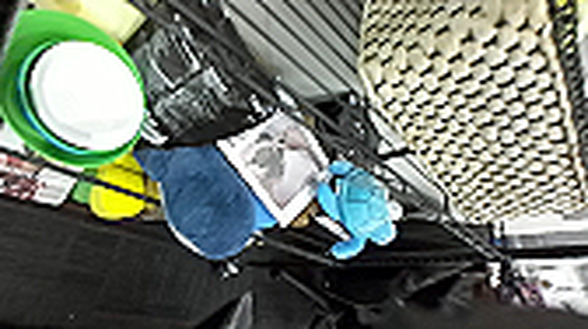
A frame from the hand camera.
Operator: Does the plush at <218, 215> fit in 0.054 meters of space side to side?
A: Yes B: No
Robot: B: No
Operator: What is the maximum extent of the plush at <218, 215>?
A: 0.24 meters B: 0.40 meters
Robot: A: 0.24 meters
